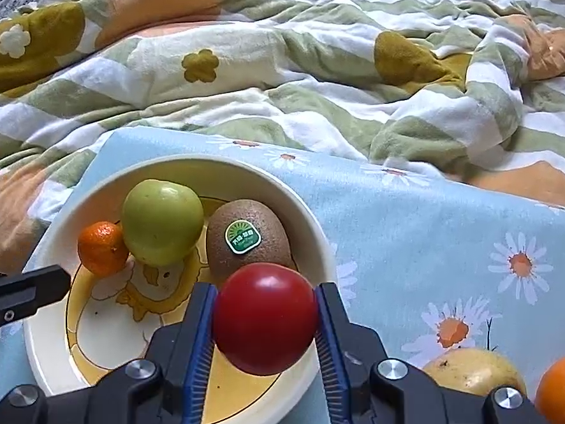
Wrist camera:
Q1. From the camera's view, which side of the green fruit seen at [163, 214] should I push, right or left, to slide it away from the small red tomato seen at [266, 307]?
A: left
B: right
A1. B

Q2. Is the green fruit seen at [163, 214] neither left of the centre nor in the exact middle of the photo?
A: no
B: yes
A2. A

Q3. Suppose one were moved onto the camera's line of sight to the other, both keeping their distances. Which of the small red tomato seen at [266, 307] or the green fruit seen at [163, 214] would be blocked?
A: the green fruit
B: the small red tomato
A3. A

